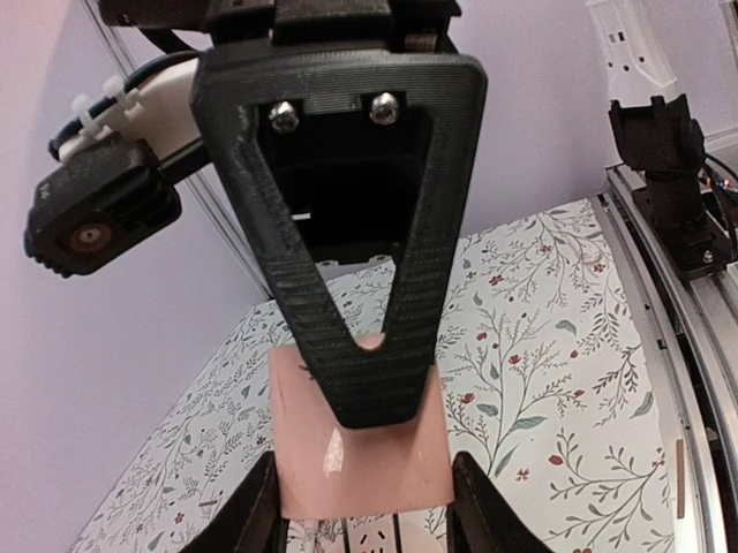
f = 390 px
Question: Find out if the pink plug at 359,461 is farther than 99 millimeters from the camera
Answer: no

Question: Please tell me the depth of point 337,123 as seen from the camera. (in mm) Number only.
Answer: 78

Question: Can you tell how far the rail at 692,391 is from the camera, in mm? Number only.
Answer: 218

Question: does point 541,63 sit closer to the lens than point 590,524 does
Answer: no

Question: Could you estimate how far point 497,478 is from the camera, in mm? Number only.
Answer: 246

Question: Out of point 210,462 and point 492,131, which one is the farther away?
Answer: point 492,131

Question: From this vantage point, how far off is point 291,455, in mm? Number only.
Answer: 80

